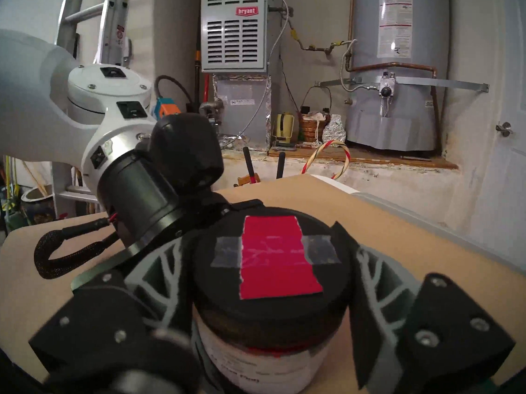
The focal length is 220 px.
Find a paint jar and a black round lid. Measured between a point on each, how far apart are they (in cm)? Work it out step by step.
Paint jar: at (266, 333), depth ≈ 6.8 cm
Black round lid: at (290, 322), depth ≈ 6.7 cm
Gap in the image plane ≈ 0.9 cm
Depth gap = 6.8 − 6.7 = 0.1 cm
Total distance = √(gap in the image plane² + depth gap²) = √(0.9² + 0.1²) = 0.9 cm
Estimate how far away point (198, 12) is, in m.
1.487
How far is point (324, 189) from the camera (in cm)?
37.3
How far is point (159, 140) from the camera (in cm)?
11.4
